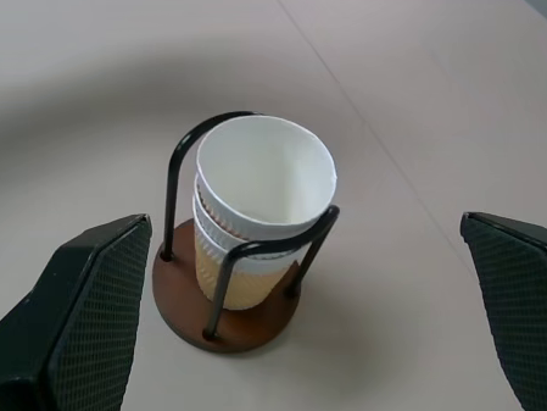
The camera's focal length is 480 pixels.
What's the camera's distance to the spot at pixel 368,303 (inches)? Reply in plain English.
Looking through the camera, the spot at pixel 368,303 is about 14.1 inches away.
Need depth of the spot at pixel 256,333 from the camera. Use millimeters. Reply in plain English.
From the viewpoint of this photo, the spot at pixel 256,333 is 321 millimeters away.
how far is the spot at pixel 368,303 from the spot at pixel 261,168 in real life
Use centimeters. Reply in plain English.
From the spot at pixel 261,168 to the spot at pixel 368,303 it is 15.0 centimeters.
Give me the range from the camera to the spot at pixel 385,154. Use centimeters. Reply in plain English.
Measured from the camera, the spot at pixel 385,154 is 44.9 centimeters away.
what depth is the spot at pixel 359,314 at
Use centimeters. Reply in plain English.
The spot at pixel 359,314 appears at a camera distance of 35.1 centimeters.
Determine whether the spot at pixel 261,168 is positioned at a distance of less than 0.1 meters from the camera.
Nope
